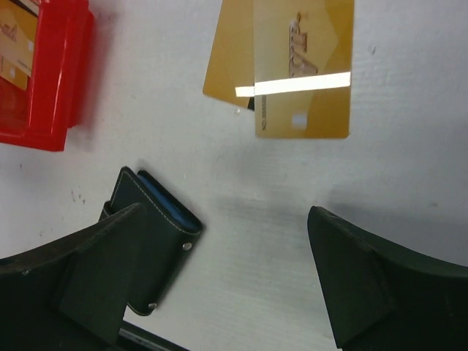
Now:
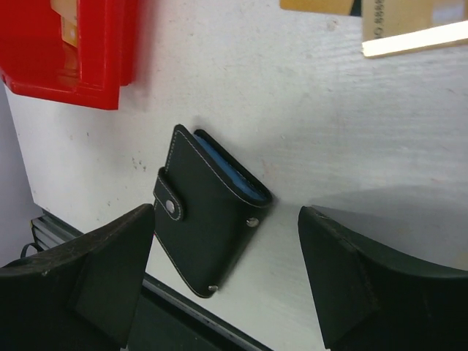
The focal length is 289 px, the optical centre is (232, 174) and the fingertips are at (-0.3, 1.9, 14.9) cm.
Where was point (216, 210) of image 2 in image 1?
[155, 238]
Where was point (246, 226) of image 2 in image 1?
[182, 249]
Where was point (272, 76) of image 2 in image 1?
[197, 139]
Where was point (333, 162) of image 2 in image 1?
[242, 203]
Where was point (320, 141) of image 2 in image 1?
[231, 188]
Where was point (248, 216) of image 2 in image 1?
[184, 242]
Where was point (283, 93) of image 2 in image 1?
[205, 152]
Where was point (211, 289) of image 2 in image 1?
[151, 306]
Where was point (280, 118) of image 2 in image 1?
[203, 169]
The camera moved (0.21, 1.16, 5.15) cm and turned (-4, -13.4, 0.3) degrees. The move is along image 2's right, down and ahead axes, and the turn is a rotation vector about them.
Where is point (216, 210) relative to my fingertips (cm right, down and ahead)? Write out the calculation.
Match in image 1: (155, 238)
Lens distortion: small
Without the rotation = (155, 238) rotated by (4, 13.4, -0.3) degrees = (225, 216)
Parallax in x = 225 - 216 = 9 px, too small to triangulate
Depth: about 16.8 cm
Right of the camera = (x - centre x) * depth / focal length = (216 - 232) * 16.8 / 289 = -0.9 cm
Down from the camera = (y - centre y) * depth / focal length = (210 - 174) * 16.8 / 289 = 2.1 cm
Offset = (right, down, depth) - fingertips = (-0.9, 2.1, 16.8) - (-0.3, 1.9, 14.9) = (-0.6, 0.2, 1.9) cm
Between the fingers? maybe
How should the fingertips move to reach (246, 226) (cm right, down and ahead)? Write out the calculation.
Match in image 1: (182, 249)
Lens distortion: small
Without the rotation = (182, 249) rotated by (4, 13.4, -0.3) degrees = (251, 227)
Parallax in x = 251 - 246 = 5 px, too small to triangulate
Depth: about 16.1 cm
Right of the camera = (x - centre x) * depth / focal length = (246 - 232) * 16.1 / 289 = 0.8 cm
Down from the camera = (y - centre y) * depth / focal length = (226 - 174) * 16.1 / 289 = 2.9 cm
Offset = (right, down, depth) - fingertips = (0.8, 2.9, 16.1) - (-0.3, 1.9, 14.9) = (1.1, 1.0, 1.2) cm
Between the fingers? maybe
